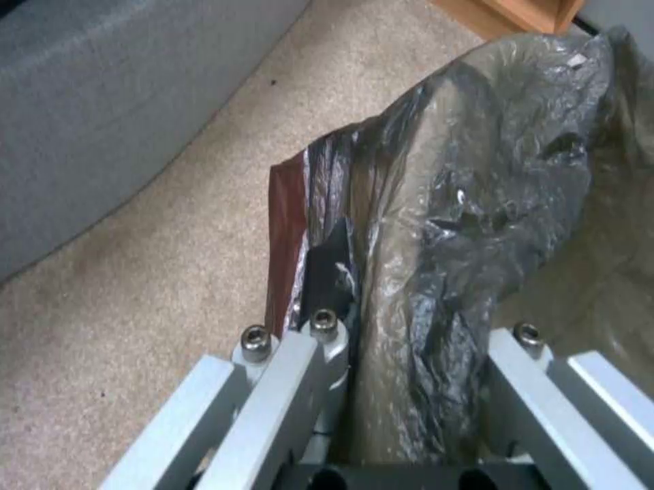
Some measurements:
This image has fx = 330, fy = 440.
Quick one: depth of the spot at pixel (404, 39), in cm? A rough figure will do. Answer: 68 cm or so.
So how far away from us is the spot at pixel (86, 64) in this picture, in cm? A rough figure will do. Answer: Estimated at 28 cm.
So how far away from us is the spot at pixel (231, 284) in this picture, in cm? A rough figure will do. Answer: It's roughly 40 cm from the lens.
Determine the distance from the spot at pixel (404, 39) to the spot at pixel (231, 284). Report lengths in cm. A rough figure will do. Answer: I get 52 cm.
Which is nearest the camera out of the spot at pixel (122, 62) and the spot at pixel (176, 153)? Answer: Going with the spot at pixel (122, 62).
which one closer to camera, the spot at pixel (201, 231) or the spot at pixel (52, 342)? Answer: Looks like the spot at pixel (52, 342).
